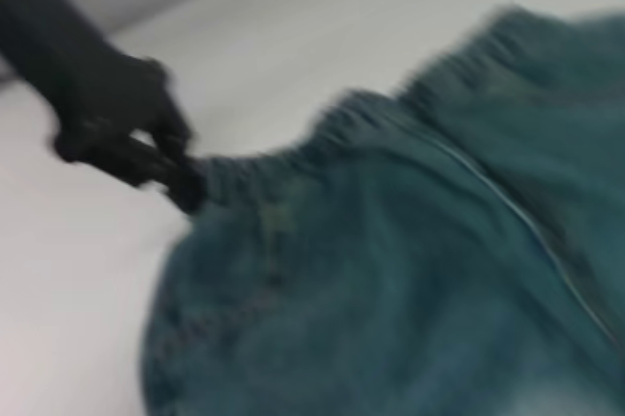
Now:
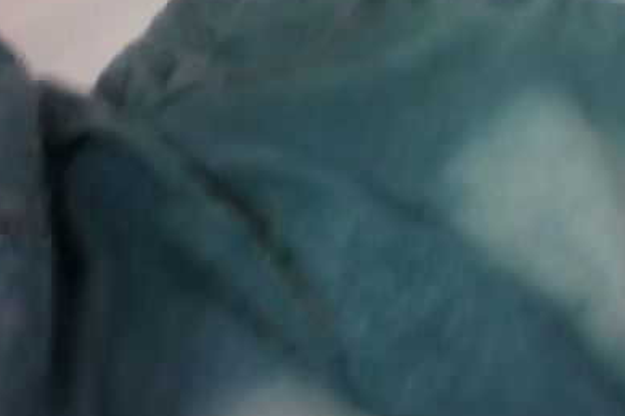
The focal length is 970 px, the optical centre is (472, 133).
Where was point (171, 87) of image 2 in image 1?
[480, 96]
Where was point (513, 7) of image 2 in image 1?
out of view
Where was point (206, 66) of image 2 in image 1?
[519, 86]
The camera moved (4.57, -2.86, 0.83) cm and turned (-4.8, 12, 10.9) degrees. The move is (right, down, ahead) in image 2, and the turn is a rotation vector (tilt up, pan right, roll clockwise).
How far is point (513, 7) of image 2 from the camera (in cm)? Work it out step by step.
Match in image 1: out of view, so can't triangulate
Depth ≈ 47.9 cm
